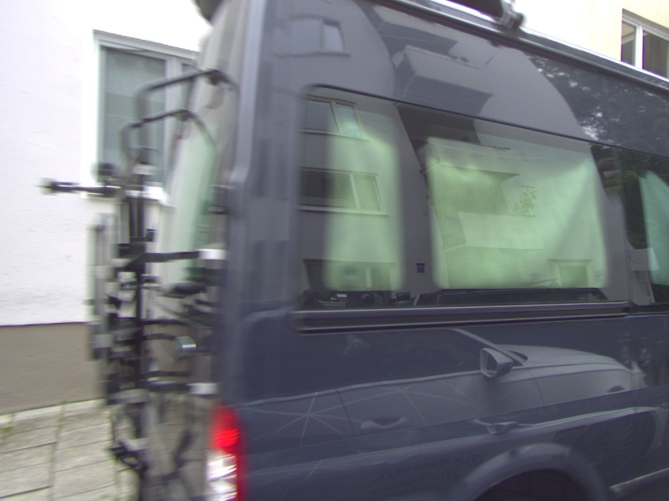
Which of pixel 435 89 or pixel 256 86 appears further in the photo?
pixel 435 89

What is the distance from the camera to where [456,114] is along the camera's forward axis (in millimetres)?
1493

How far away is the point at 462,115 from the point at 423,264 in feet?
1.70

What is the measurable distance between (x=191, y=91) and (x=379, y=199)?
2.44ft

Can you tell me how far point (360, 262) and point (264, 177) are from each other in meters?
0.33

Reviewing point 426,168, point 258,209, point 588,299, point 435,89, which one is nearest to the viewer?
point 258,209

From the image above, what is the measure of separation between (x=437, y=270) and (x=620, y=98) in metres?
1.25

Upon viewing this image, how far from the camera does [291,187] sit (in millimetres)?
1212

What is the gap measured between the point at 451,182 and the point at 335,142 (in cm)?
39

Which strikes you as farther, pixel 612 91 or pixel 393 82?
pixel 612 91

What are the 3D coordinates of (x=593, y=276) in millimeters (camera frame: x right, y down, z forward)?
(923, 87, 1654)

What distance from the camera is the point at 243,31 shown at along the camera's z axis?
48.8 inches

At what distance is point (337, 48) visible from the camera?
1362 mm

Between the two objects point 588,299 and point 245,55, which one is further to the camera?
point 588,299

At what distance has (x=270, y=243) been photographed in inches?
46.8

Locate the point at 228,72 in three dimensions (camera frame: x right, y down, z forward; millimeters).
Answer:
(-283, -457, 1308)

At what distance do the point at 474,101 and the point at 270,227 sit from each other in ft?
2.72

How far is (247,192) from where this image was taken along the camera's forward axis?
1110 millimetres

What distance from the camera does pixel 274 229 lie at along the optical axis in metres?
1.17

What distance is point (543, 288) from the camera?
162 centimetres

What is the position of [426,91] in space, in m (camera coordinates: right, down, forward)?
(0.28, -0.47, 1.46)

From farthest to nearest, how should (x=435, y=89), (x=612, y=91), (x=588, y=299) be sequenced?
(x=612, y=91), (x=588, y=299), (x=435, y=89)

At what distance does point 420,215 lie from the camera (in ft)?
5.22
